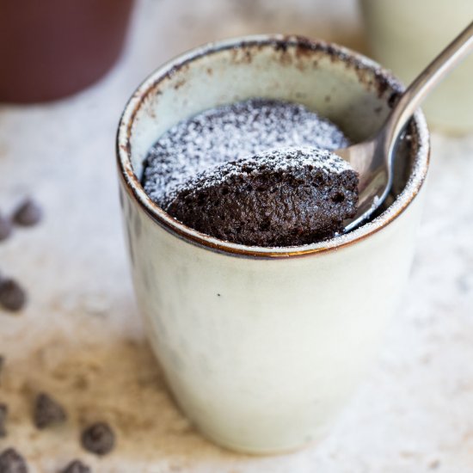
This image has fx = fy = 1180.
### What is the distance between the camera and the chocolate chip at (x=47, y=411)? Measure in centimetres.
Estimated at 35.1 cm.

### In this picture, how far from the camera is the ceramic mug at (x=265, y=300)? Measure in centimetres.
The ceramic mug at (x=265, y=300) sits about 28.4 cm away.

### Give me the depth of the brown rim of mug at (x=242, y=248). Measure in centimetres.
Somewhere near 27.3 cm.

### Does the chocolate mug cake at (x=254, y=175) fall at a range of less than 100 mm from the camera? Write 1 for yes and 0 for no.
0

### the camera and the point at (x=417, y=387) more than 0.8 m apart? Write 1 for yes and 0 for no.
0

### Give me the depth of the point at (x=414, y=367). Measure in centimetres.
It's about 36.9 cm away.

